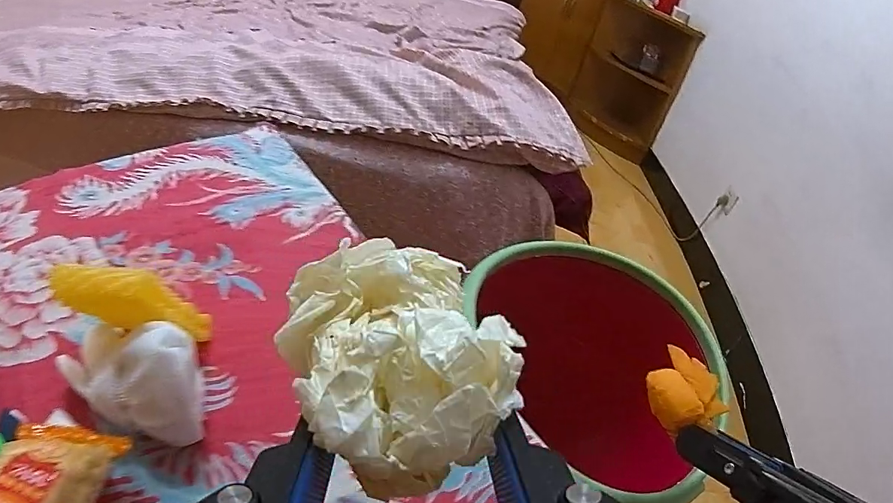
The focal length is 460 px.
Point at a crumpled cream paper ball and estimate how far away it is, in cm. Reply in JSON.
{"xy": [403, 364], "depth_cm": 9.6}
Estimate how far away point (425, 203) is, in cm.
66.5
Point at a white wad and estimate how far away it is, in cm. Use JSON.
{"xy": [143, 387], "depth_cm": 15.5}
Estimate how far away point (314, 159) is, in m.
0.644
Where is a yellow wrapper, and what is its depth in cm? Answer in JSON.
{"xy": [128, 301], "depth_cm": 16.1}
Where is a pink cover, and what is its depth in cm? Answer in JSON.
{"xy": [241, 41], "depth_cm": 73.1}
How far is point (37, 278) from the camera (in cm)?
22.4
